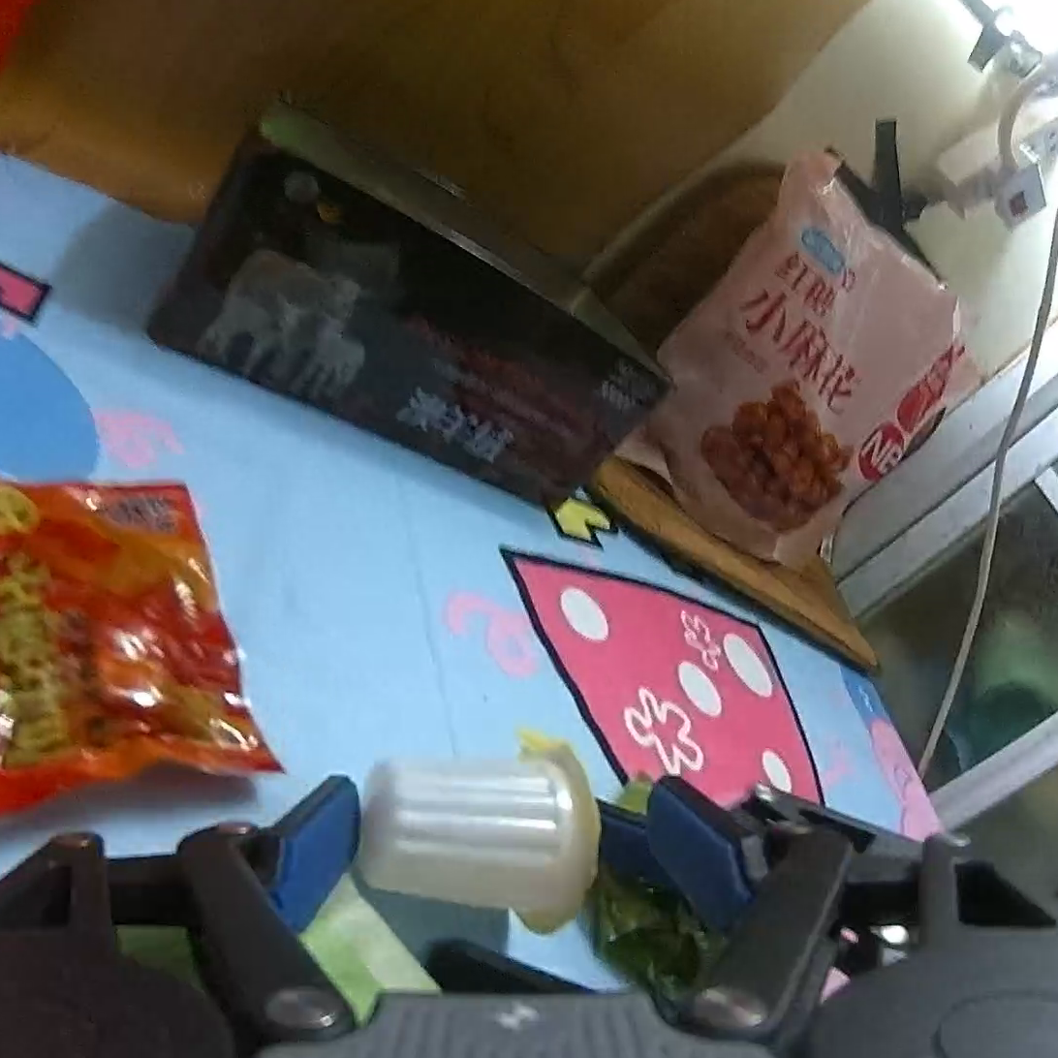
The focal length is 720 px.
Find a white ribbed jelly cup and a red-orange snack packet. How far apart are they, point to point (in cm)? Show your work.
White ribbed jelly cup: at (480, 830), depth ≈ 13.8 cm
Red-orange snack packet: at (80, 646), depth ≈ 12.9 cm
Difference in the image plane ≈ 9.0 cm
Depth difference = 13.8 − 12.9 = 0.9 cm
Total distance = √(difference in the image plane² + depth difference²) = √(9.0² + 0.9²) = 9.0 cm
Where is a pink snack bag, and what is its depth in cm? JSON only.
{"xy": [807, 366], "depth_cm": 39.0}
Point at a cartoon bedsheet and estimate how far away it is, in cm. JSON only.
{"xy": [343, 539], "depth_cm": 22.6}
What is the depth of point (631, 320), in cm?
43.1
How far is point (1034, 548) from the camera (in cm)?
55.7
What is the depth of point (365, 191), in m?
0.203
